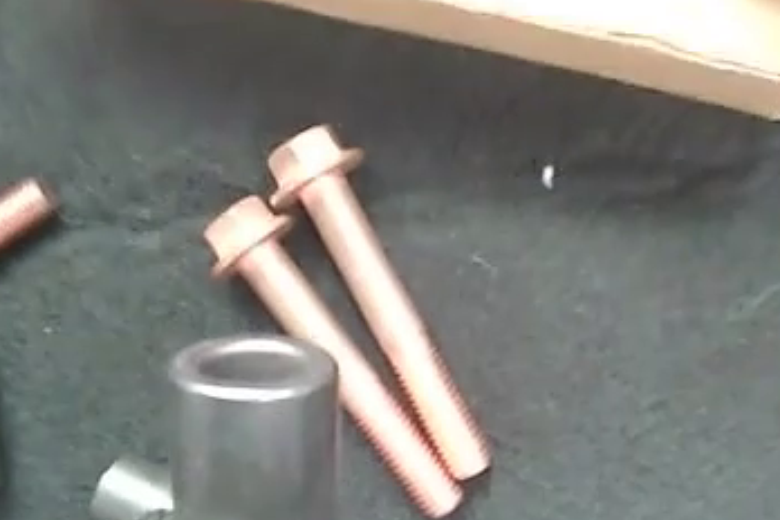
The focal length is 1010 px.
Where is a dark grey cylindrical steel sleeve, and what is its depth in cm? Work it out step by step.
Position in the image: (254, 467)
Opposite edges: (175, 511), (335, 511)
Span in the image = 335 − 175 = 160 px
Actual span ≈ 1.9 cm
Depth = focal length × actual span ÷ span in the image = 1010 × 1.9 ÷ 160 = 12.0 cm
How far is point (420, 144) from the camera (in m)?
0.212
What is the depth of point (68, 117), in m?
0.232
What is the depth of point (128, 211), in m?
0.232
